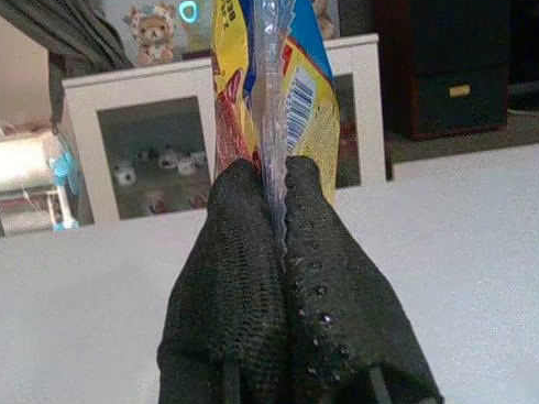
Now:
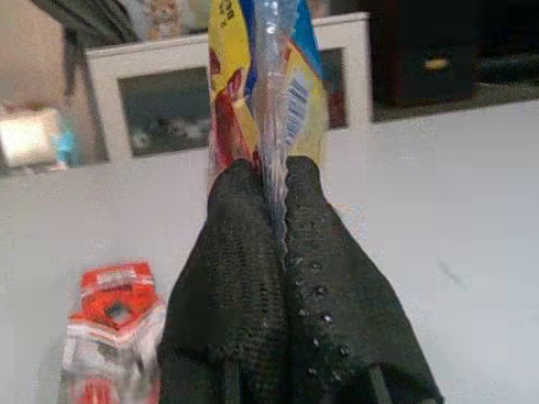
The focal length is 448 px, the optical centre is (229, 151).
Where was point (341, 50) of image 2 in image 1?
[351, 76]
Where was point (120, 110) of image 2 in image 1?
[102, 145]
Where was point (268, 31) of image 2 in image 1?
moved
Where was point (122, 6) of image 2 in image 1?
[111, 27]
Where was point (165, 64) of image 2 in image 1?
[151, 94]
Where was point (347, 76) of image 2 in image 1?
[355, 105]
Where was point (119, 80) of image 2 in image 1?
[100, 112]
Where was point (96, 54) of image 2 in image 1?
[74, 84]
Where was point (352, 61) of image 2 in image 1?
[361, 88]
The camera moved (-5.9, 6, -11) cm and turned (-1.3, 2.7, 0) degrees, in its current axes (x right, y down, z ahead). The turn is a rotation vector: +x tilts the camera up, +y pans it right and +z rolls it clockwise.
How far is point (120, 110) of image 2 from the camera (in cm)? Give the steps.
In image 1: (102, 145)
Lens distortion: small
With the camera's turn undone = (102, 145) rotated by (1.3, -2.7, 0) degrees = (79, 135)
Parallax in x = 79 - 120 = -41 px
Pixels from centre = 79 - 229 = -150 px
Depth = (focal length × move right - pixels from centre × move ahead) / parallax = (448 × (-5.9) - (-150) × (-11)) / (-41) = (-2643.2 - 1650) / (-41) = -4293.2 / (-41) = 104.7 cm
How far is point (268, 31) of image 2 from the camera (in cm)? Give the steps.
In image 1: it moved, so can't triangulate
Depth ≈ 9.7 cm
